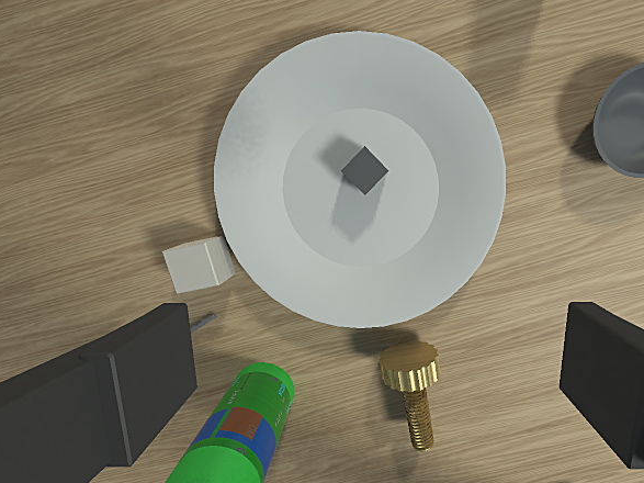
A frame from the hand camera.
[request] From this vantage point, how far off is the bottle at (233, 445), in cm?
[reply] approx. 22.3cm
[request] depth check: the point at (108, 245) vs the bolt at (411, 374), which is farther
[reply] the point at (108, 245)
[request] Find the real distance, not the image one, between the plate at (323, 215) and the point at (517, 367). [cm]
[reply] approx. 21.7cm
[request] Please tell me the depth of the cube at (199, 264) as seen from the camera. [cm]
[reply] approx. 26.8cm
